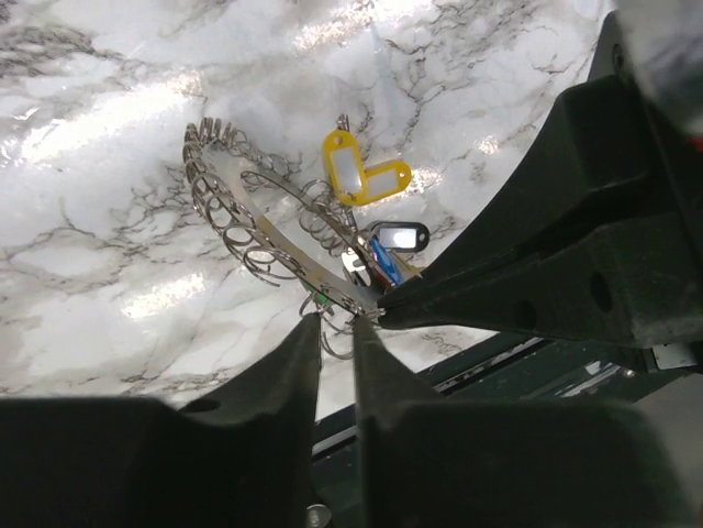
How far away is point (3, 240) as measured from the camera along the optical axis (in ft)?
0.812

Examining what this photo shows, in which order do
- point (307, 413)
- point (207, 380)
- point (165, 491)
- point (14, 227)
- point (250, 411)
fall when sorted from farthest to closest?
point (207, 380) > point (14, 227) > point (307, 413) > point (250, 411) > point (165, 491)

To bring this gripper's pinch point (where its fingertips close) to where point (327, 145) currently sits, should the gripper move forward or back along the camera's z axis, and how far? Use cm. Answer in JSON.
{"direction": "forward", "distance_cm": 13.0}

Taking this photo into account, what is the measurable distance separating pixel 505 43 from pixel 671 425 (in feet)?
1.516

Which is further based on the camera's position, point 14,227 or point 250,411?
point 14,227

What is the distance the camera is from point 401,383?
0.282 feet

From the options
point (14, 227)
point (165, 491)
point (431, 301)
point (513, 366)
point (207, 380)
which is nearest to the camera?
point (165, 491)

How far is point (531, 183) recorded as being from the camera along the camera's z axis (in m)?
0.101

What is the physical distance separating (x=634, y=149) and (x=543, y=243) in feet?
0.116

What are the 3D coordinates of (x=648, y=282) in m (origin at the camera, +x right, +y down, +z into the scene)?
(0.049, 0.002, 0.071)

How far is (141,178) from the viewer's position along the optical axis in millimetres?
257

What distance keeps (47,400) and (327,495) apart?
0.395 meters

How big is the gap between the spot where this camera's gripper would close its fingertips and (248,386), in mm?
66

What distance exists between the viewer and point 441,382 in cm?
37.6

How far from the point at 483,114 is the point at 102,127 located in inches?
9.65

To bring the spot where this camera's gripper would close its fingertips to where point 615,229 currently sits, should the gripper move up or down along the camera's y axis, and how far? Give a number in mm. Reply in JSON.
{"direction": "up", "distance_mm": 26}

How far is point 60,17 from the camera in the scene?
222mm

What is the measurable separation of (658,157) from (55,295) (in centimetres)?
30.8

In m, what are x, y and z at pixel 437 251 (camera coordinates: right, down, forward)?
(0.064, -0.014, 0.330)

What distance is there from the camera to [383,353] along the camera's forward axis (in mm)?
106

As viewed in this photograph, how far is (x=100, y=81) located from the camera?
236mm

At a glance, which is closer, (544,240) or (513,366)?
(544,240)

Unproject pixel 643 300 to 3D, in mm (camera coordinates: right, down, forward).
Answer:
(48, 5, 71)

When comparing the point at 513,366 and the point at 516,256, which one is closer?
the point at 516,256

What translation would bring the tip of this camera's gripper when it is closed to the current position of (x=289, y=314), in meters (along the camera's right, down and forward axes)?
(-0.041, 0.014, 0.164)

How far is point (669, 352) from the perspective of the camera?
0.108m

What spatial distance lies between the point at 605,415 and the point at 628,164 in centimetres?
6.0
